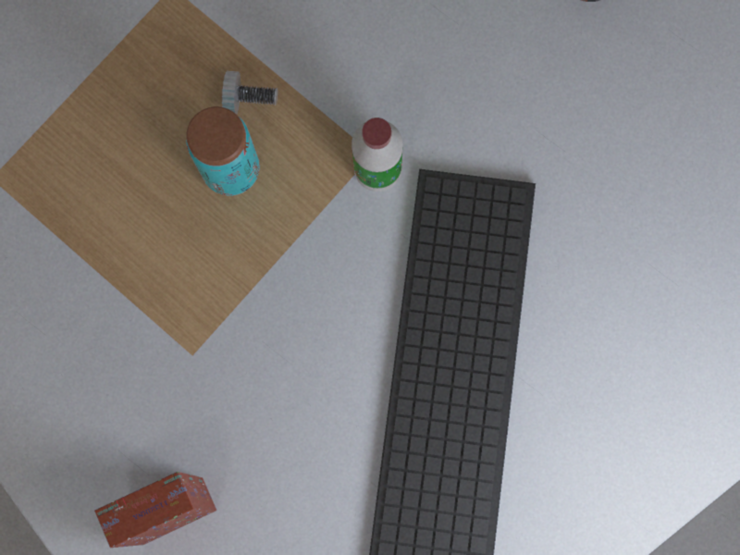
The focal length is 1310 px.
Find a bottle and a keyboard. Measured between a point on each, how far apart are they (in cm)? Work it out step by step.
Bottle: pixel (377, 154), depth ≈ 134.4 cm
Keyboard: pixel (453, 366), depth ≈ 140.6 cm
Offset in the image plane ≈ 23.7 cm
Depth offset = 140.6 - 134.4 = 6.2 cm
Straight-line distance = √(offset in the image plane² + depth offset²) = √(23.7² + 6.2²) = 24.5 cm
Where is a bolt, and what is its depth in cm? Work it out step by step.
Pixel: (244, 92)
Edges: (223, 92), (277, 92)
Apparent span = 277 - 223 = 54 px
Actual span ≈ 5.9 cm
Distance from the camera = focal length × actual span / apparent span = 1310 × 5.9 / 54 = 143.1 cm
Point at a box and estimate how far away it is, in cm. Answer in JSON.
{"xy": [155, 510], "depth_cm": 122.7}
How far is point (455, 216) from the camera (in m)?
1.436
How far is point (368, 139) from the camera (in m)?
1.322
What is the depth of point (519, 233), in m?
1.429
